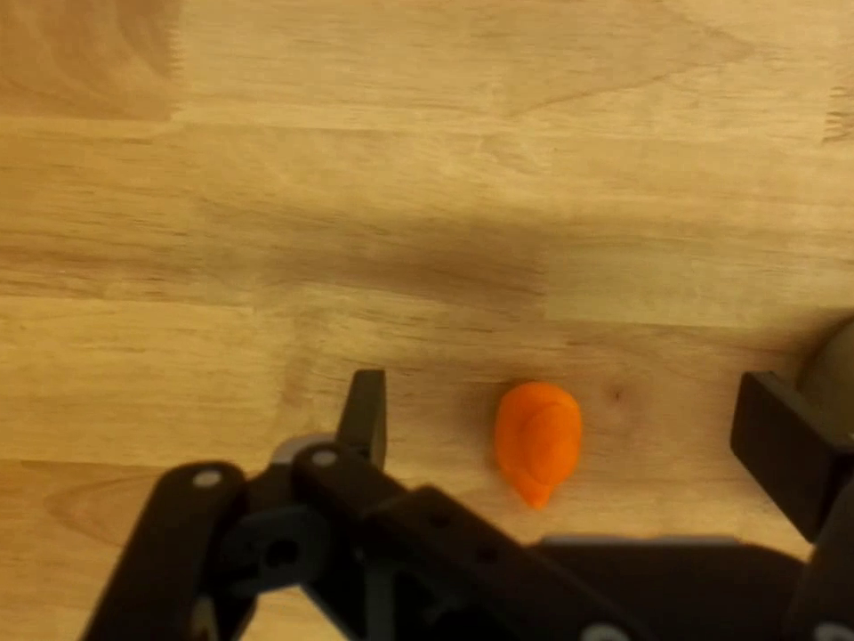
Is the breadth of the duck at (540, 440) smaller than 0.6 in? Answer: no
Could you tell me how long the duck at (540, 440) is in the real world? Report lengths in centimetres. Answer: about 5.3 cm
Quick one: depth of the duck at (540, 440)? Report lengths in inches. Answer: about 10.5 in
